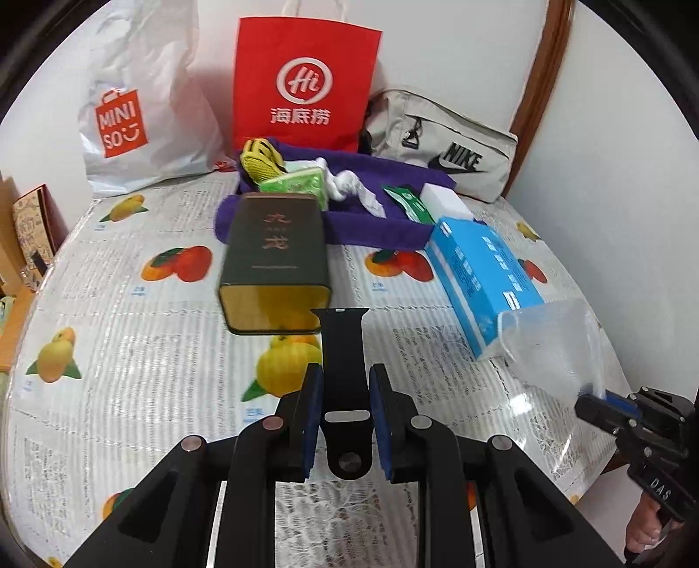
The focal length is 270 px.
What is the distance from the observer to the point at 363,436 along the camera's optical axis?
0.11 m

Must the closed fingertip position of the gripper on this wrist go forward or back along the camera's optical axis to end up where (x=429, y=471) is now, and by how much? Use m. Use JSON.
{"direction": "back", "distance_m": 0.073}

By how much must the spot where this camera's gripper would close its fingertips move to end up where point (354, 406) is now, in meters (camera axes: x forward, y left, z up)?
(-0.013, -0.004, -0.012)

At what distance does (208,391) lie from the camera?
17.2 cm

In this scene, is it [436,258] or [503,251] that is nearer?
[503,251]

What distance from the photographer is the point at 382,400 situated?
9.3cm

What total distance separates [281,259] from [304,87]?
13.46 inches

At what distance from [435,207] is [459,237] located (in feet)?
0.33

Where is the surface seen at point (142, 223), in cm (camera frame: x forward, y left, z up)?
(26.8, 26.7, 10.6)

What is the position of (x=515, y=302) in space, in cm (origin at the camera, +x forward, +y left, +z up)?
(21.3, -15.8, 0.1)

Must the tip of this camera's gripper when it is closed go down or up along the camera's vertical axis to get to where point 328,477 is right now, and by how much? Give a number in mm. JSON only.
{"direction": "down", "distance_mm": 81}

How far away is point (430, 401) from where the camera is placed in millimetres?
201

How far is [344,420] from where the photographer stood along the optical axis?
113mm

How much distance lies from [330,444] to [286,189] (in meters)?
0.24

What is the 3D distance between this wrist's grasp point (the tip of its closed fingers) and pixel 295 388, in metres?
0.07

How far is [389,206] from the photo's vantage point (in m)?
0.37

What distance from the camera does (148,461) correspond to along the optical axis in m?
0.12

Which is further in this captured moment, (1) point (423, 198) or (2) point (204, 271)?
(1) point (423, 198)

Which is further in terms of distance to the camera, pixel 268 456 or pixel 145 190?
pixel 145 190

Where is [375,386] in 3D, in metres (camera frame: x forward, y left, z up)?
(0.105, -0.013, -0.033)

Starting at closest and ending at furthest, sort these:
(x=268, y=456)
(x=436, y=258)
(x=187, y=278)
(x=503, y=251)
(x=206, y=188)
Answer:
(x=268, y=456) → (x=187, y=278) → (x=503, y=251) → (x=436, y=258) → (x=206, y=188)

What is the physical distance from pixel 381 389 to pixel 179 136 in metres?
0.41

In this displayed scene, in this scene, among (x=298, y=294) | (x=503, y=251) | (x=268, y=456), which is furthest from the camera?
(x=503, y=251)

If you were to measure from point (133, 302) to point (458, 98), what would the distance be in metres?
0.75

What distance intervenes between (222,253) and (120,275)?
125 millimetres

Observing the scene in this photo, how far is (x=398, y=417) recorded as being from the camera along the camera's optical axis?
0.08 m

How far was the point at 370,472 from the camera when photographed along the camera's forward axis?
158 millimetres
